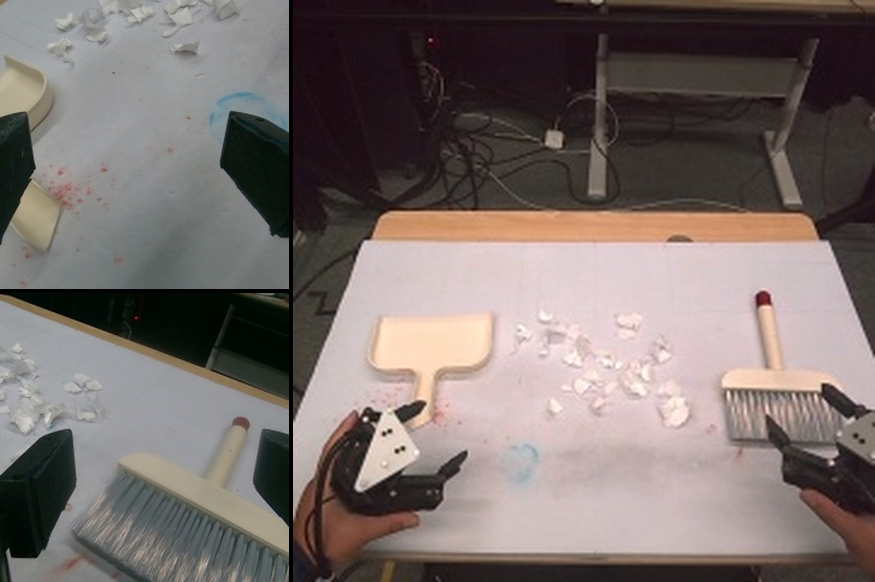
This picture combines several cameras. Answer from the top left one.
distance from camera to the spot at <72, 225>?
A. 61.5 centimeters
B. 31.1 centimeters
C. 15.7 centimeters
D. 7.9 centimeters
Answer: C
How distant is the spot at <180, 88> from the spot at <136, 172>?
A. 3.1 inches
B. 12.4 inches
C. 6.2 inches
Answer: A
